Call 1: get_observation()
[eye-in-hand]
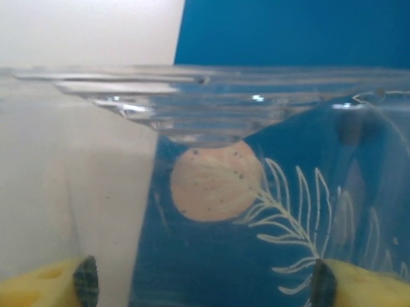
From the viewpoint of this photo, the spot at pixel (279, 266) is 19.2 centimeters away.
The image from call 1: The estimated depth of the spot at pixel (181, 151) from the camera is 16.1 centimeters.
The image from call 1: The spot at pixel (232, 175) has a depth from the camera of 17.3 centimeters.
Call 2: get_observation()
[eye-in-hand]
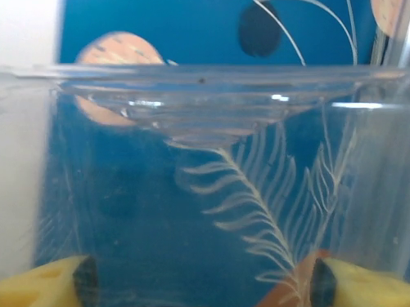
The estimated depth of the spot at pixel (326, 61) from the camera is 24.2 centimeters.
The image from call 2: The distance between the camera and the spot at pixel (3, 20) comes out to 14.0 centimeters.
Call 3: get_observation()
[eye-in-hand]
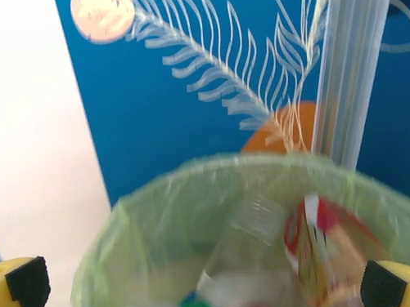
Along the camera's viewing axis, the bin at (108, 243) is 24.1 centimeters out.
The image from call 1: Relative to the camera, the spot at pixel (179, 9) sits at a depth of 15.0 centimeters.
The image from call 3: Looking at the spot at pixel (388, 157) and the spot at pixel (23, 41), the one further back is the spot at pixel (388, 157).
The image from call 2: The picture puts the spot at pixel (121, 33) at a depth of 16.6 centimeters.
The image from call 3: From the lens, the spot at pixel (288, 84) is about 35.2 centimeters away.
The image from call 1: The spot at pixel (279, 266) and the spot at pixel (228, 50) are 12.8 centimeters apart.
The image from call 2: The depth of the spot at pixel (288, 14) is 21.6 centimeters.
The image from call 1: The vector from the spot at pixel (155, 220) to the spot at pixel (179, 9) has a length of 10.3 centimeters.
